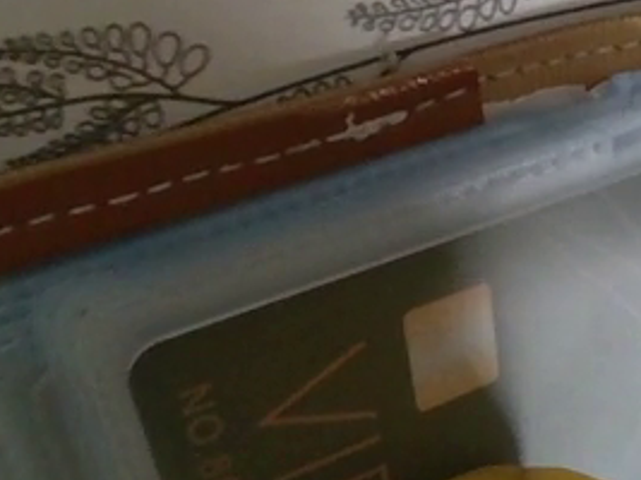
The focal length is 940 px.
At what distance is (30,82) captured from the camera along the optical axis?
75 millimetres

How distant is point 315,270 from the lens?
7.8 centimetres

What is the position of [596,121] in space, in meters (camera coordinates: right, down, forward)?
(0.025, -0.011, 0.082)

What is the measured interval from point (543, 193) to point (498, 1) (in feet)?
0.063

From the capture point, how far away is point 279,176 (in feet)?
0.259

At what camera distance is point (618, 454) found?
97mm

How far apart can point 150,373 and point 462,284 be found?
27mm

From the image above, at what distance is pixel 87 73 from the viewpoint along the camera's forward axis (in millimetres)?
76

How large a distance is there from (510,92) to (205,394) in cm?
3.7

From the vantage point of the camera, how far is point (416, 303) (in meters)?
0.082

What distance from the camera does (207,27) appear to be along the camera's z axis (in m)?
0.077

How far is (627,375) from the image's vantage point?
0.092 meters

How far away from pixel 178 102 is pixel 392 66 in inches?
0.75

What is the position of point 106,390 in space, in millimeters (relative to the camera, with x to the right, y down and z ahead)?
(-16, 12, 78)

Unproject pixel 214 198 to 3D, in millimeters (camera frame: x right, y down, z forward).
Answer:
(-8, -3, 78)

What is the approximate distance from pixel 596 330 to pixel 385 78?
32mm

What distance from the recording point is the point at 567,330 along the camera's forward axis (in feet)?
0.288

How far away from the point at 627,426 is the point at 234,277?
0.150 feet
